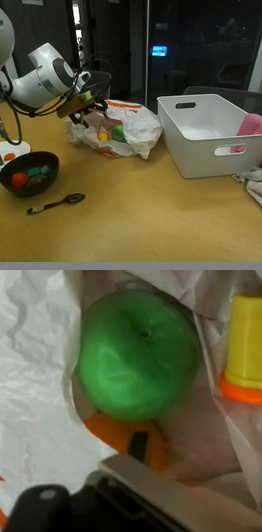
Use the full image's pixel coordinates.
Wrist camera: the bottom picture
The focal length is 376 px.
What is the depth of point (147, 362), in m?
0.197
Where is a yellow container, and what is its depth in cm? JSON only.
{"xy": [261, 343], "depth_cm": 19.1}
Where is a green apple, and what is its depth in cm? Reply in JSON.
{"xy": [139, 354], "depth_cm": 19.5}
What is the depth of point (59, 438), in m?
0.192
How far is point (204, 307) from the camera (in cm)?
21.2
